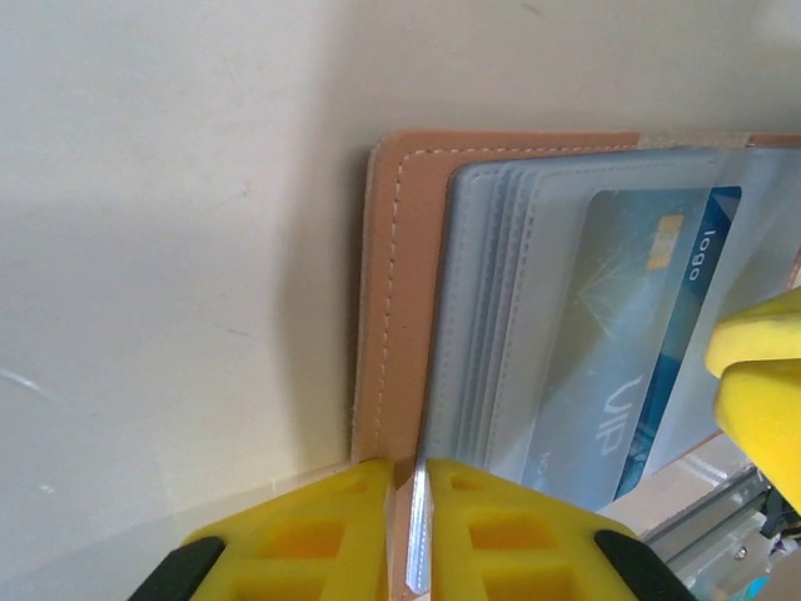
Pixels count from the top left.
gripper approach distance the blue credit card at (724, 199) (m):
0.045
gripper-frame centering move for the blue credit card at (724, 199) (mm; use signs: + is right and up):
+74, +43
